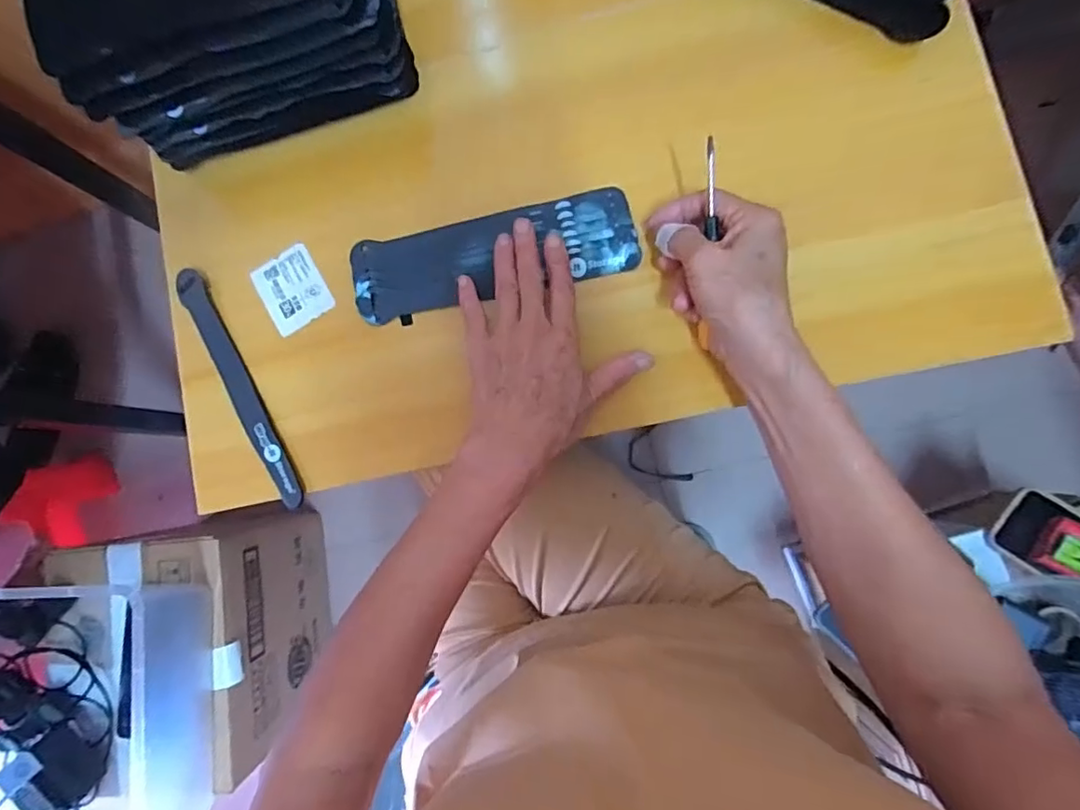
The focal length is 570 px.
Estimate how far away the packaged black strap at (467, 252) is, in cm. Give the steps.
Edges: (352, 288), (635, 226)
Physical size ~ 20.7 cm
Apparent size = sqrt((635 - 352)**2 + (288 - 226)**2) = 290 px
Depth = focal length * physical size / apparent size = 570 * 20.7 / 290 = 40.7 cm
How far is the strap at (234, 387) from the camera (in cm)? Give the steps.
Edges: (183, 270), (296, 508)
Physical size ~ 19.7 cm
Apparent size = sqrt((296 - 183)**2 + (508 - 270)**2) = 263 px
Depth = focal length * physical size / apparent size = 570 * 19.7 / 263 = 42.7 cm
